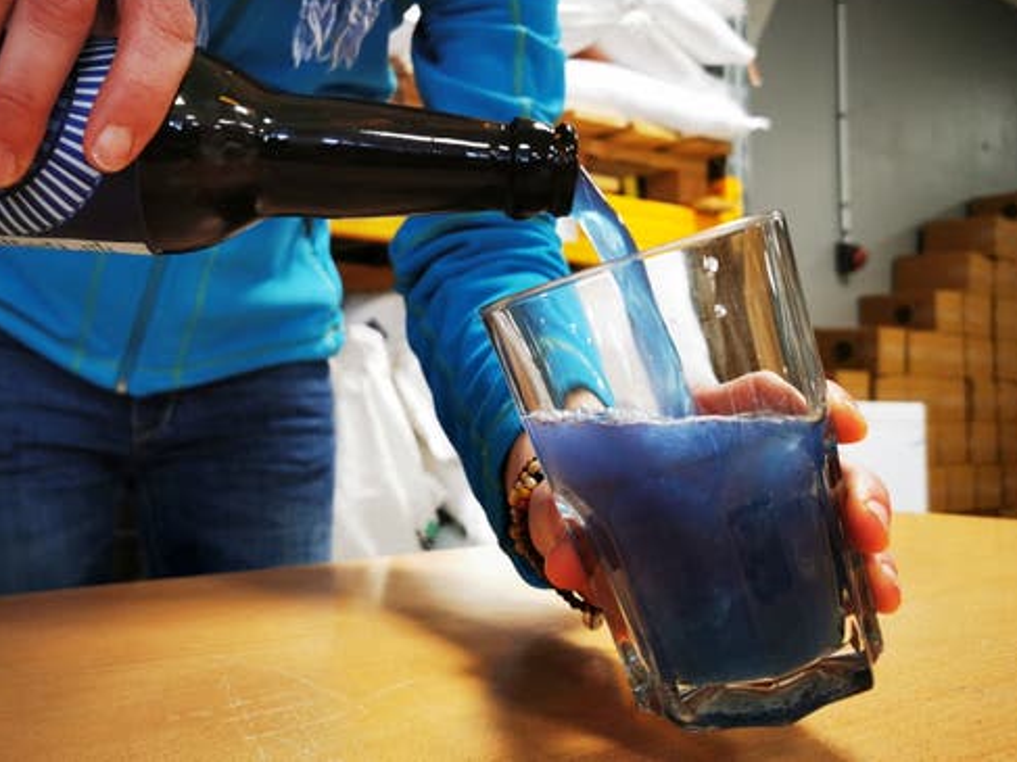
Which of these two is further from the camera: the drinking glass near 700,472, the beaded bracelet near 525,541? the beaded bracelet
Please report the distance between the lens and the dark glass bottle near 159,197. 39.2 centimeters
In three-dimensional space, how far apart are the beaded bracelet near 525,541 and the dark glass bottle near 159,197? 15.4 centimeters
